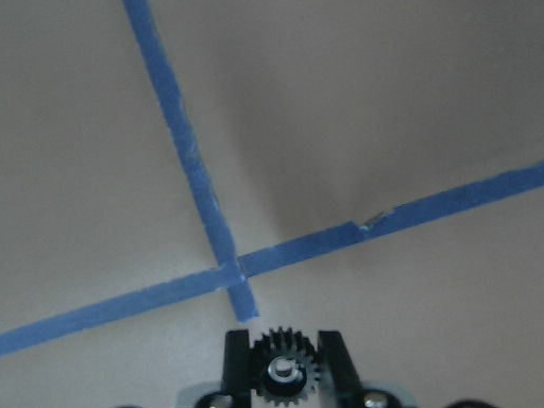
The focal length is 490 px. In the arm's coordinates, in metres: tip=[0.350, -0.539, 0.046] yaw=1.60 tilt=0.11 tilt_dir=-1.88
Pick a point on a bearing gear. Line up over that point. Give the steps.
Bearing gear: at (282, 376)
Where the gripper would land: (284, 365)
Gap right in the picture ≈ -0.001 m
Gap up in the picture ≈ 0.000 m
Picture right, in the arm's axes = (cos(yaw), sin(yaw)) = (cos(1.60), sin(1.60)) = (-0.029, 1.000)
Picture up, in the arm's axes = (-sin(yaw), cos(yaw)) = (-1.000, -0.029)
Move = gap right · picture right + gap up · picture up = -0.001 · (-0.029, 1.000) + 0.000 · (-1.000, -0.029) = (0.000, -0.001) m
Target = tip + move = (0.350, -0.539) + (0.000, -0.001) = (0.350, -0.540) m
Distance to move = √(0.000² + (-0.001)²) = 0.001 m
Lined up before moving (within 0.02 m)? 0.001 < 0.02, so yes
